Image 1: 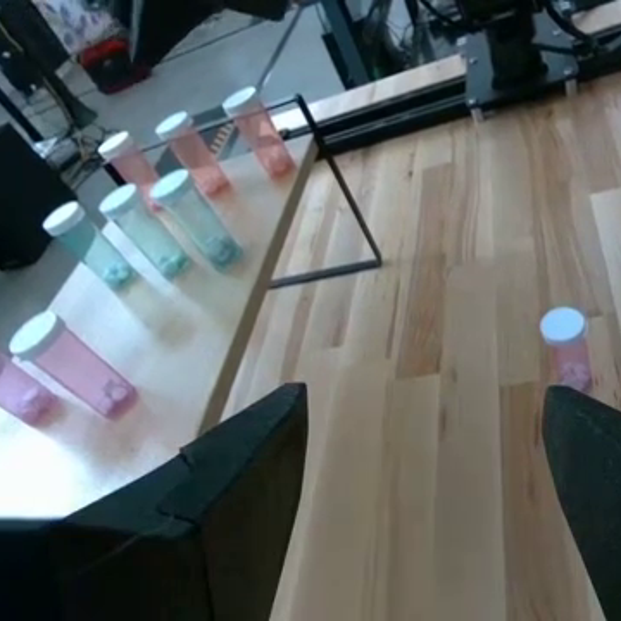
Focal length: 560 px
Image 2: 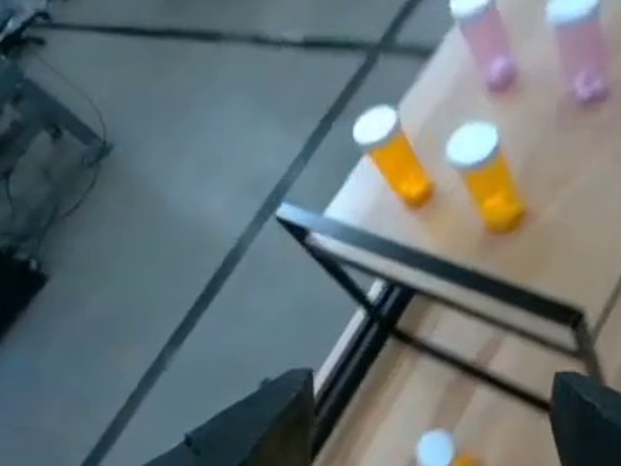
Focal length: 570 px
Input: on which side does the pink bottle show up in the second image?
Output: right
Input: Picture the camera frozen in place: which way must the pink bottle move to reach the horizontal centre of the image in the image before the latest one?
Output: right
